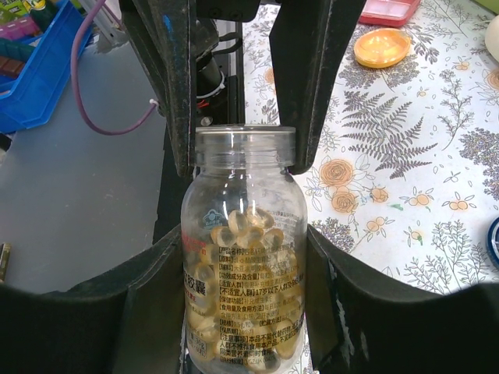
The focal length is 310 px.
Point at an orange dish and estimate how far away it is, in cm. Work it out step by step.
Location: (380, 48)
Opposite edges: (354, 48), (409, 48)
Size in pixels = 409 - 354 = 55 px
Actual size ≈ 7.4 cm
Distance from the camera = focal length · actual size / size in pixels = 310 · 7.4 / 55 = 41.7 cm
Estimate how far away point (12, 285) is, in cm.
43.9
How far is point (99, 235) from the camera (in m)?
0.437
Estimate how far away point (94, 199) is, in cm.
47.7
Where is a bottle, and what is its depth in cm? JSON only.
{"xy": [243, 218], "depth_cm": 10.1}
